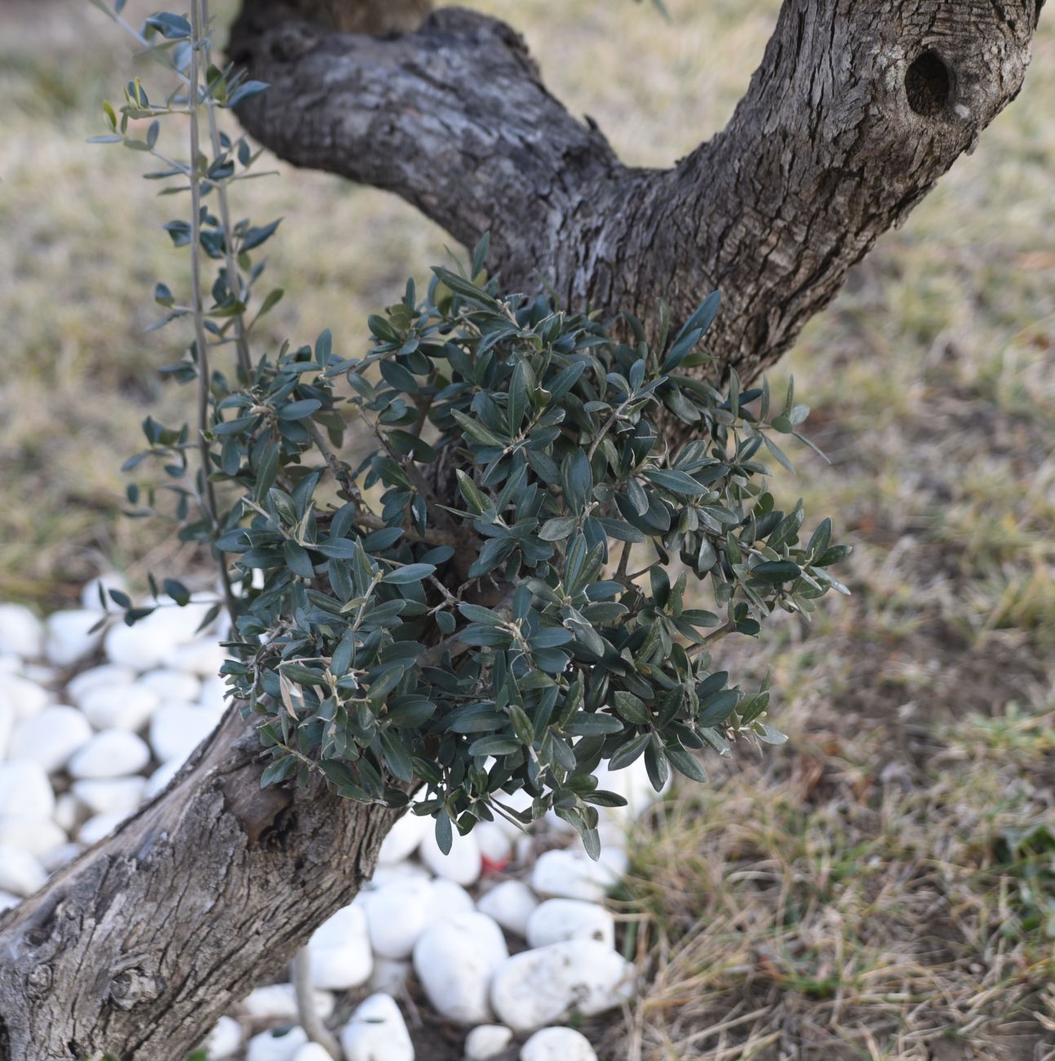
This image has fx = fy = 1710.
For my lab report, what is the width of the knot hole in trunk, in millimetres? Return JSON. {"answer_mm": 27}
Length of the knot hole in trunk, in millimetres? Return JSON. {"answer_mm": 40}
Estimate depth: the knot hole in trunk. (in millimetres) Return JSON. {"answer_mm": 990}
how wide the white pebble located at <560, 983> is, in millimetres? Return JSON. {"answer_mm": 61}
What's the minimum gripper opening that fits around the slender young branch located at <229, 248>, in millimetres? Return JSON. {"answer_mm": 6}
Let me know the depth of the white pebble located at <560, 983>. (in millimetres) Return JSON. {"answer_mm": 1380}
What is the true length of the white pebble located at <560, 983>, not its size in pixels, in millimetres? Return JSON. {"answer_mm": 118}
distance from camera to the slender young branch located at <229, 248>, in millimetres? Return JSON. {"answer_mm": 1166}
